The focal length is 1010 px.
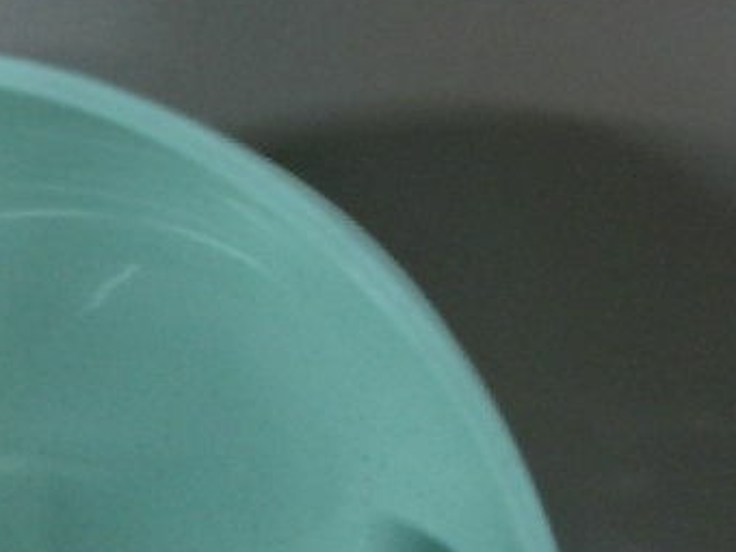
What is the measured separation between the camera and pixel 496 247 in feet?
0.59

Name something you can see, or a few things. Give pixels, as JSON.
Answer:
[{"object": "green bowl", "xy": [24, 442]}]

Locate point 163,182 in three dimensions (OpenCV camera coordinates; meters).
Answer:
(-0.036, -0.016, 0.179)

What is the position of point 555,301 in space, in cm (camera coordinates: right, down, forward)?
(3.3, 0.5, 18.0)

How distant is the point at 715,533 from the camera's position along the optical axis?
0.18 metres

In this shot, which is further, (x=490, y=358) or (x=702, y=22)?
(x=490, y=358)

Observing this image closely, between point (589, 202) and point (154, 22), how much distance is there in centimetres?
8.3

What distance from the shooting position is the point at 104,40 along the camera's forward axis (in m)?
0.18

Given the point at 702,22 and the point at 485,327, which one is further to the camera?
the point at 485,327

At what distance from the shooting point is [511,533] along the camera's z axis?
180 millimetres

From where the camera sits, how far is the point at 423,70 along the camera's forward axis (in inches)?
6.82

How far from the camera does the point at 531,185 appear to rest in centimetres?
17.5

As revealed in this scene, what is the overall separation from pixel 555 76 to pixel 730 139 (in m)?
0.03

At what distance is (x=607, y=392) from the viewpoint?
182 millimetres

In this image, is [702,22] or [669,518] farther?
[669,518]

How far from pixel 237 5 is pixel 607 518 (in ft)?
0.38

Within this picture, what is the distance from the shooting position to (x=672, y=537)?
0.19m
